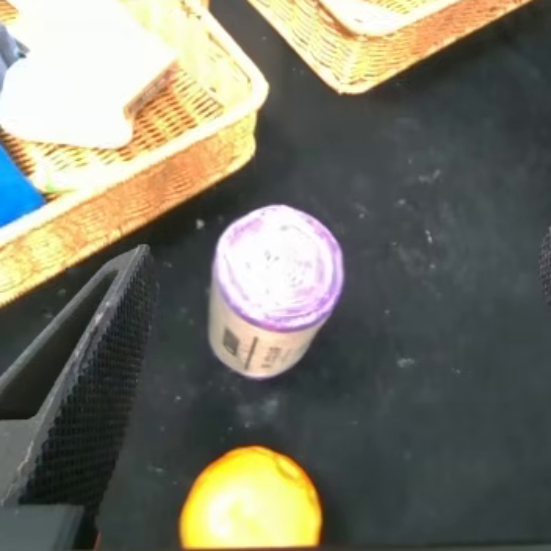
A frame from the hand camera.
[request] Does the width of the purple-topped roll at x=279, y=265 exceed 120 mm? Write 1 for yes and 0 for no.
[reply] 0
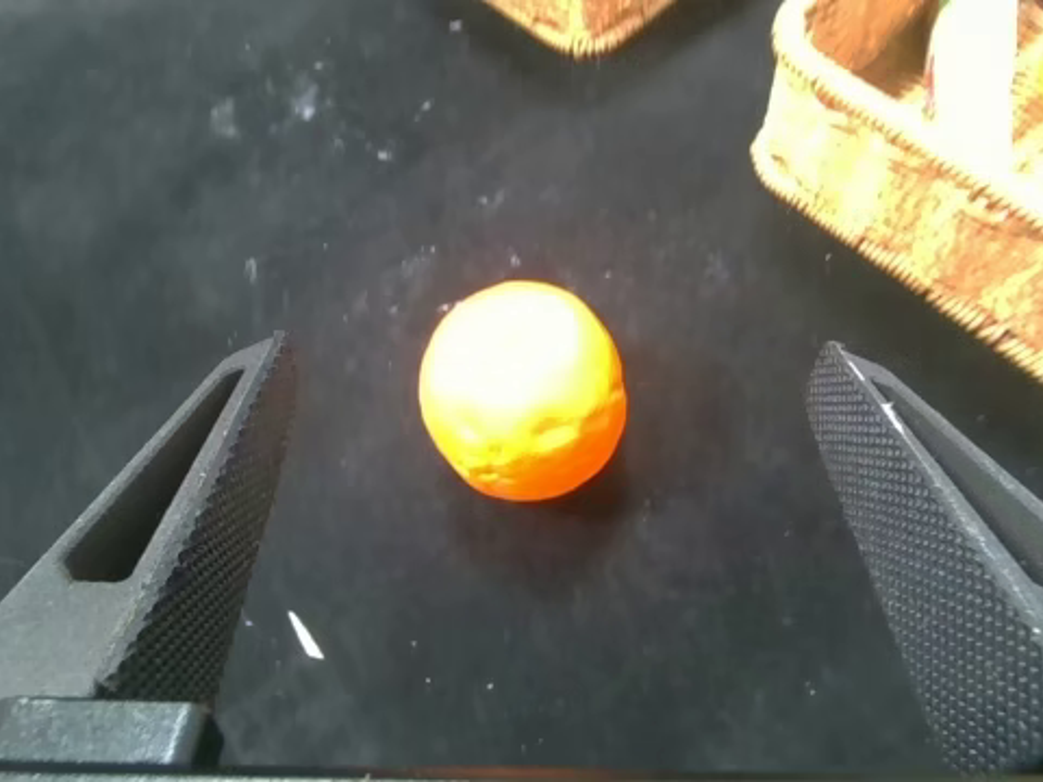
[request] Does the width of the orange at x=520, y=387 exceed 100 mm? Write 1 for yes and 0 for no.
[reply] 0
